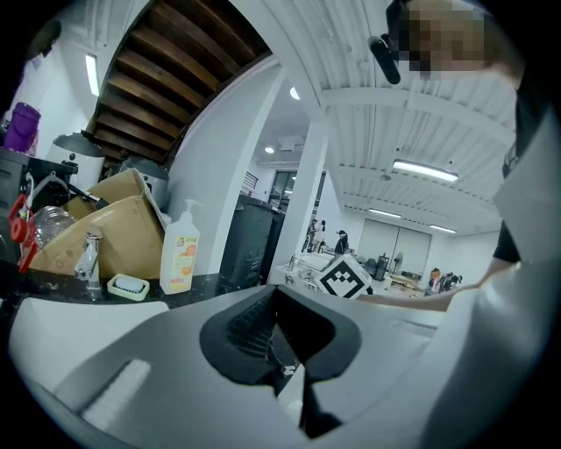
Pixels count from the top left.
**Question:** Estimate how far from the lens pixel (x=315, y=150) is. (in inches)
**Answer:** 60.4 inches

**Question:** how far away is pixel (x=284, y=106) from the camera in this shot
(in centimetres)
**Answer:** 222.8 centimetres

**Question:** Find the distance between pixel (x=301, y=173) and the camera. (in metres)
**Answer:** 1.577 metres

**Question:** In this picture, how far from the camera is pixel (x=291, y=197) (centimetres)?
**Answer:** 158.9 centimetres

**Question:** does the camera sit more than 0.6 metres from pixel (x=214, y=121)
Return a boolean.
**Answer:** true

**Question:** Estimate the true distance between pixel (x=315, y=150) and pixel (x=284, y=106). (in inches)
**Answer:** 66.3 inches

